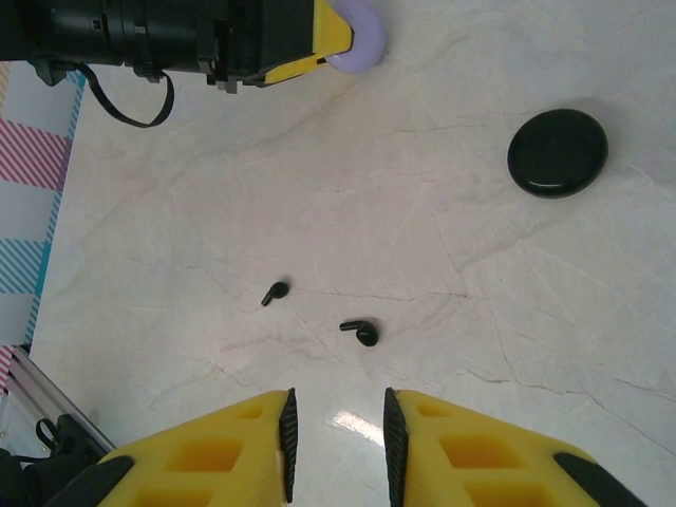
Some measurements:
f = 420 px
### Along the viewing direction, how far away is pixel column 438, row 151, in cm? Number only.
28.2

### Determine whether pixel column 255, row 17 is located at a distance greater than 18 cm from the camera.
Yep

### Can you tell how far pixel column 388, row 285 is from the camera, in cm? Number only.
29.5

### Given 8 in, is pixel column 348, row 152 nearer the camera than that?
Nope

